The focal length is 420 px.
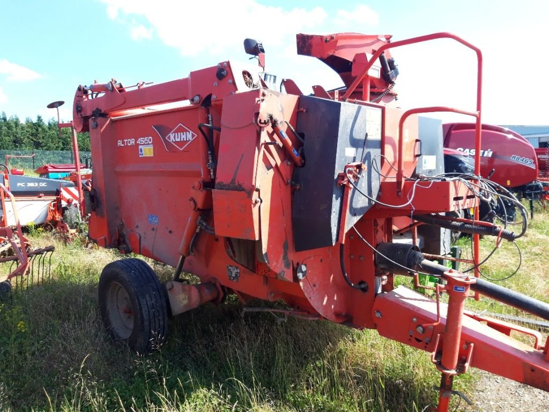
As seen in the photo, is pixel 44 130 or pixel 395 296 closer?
pixel 395 296

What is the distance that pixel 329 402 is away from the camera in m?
2.98

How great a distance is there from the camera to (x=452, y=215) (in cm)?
334

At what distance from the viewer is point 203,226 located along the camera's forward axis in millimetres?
3209

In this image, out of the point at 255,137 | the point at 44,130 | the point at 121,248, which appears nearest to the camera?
the point at 255,137

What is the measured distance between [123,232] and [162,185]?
0.90 m

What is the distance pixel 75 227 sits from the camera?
8.13 meters

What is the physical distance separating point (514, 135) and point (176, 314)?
8.47 m

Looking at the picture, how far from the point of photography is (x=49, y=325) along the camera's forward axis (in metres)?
4.08

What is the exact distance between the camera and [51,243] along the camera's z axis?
7.46 meters

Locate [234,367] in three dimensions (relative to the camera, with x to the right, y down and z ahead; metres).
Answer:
(-0.32, 1.30, 3.39)

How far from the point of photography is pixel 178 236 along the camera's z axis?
368cm

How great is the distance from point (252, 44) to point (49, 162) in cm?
3455

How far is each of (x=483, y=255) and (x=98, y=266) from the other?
5.86 m

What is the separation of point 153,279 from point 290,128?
1812 millimetres

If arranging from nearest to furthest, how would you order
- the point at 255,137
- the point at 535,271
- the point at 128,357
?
the point at 255,137 < the point at 128,357 < the point at 535,271

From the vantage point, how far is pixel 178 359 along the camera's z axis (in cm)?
356

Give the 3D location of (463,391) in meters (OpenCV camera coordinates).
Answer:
(1.42, 1.39, 3.17)

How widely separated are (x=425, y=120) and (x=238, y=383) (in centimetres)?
260

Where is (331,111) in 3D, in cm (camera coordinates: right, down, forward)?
(37, -61, 269)

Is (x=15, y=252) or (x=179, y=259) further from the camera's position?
(x=15, y=252)

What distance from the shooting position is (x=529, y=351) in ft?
8.08

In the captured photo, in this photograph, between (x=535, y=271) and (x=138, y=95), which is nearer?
(x=138, y=95)
